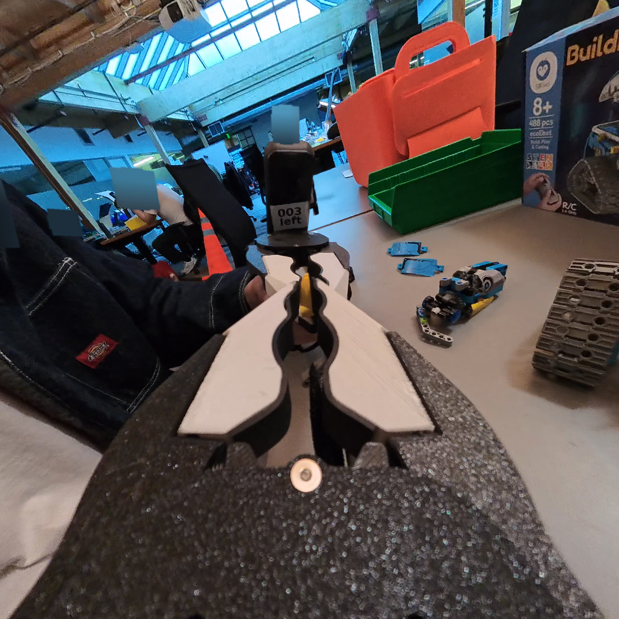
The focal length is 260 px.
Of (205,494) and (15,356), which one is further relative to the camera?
(15,356)

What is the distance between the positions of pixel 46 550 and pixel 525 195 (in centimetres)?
78.0

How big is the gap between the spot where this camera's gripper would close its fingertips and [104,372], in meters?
0.294

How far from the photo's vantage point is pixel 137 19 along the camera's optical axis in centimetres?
366.0

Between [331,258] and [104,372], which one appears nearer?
[331,258]

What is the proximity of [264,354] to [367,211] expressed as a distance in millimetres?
746

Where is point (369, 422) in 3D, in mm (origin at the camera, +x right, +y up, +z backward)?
(15, -28, -65)

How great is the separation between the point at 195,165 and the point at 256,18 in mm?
6043

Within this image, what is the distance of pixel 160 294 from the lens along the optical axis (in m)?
0.396

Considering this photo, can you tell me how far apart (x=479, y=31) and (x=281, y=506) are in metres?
6.695

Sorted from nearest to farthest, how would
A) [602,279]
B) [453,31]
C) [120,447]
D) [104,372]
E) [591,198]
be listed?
1. [120,447]
2. [602,279]
3. [104,372]
4. [591,198]
5. [453,31]

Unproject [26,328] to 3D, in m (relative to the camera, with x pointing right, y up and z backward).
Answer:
(-0.265, -0.018, -0.244)

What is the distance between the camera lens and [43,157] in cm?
422.5

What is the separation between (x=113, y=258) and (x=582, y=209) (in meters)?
0.684

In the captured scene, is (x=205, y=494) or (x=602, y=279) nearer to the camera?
(x=205, y=494)

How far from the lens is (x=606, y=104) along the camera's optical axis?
0.982ft

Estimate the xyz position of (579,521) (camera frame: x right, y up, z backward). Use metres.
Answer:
(0.155, -0.122, -0.149)

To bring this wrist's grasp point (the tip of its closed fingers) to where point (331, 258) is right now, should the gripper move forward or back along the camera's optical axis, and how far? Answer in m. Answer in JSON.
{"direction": "forward", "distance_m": 0.074}

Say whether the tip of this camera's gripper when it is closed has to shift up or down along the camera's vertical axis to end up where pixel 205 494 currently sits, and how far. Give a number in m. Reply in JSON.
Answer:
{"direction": "down", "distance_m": 0.050}

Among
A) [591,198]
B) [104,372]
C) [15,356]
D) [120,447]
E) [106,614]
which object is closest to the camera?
[106,614]

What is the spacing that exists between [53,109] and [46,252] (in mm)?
7119

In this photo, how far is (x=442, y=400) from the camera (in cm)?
7.1

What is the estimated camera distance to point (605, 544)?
140mm

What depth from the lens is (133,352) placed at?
1.089 feet

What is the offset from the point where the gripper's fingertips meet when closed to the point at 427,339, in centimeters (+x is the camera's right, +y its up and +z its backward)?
(13.5, -5.0, -14.2)

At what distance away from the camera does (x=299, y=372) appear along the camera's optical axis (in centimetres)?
31.6

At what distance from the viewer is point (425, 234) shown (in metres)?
0.509
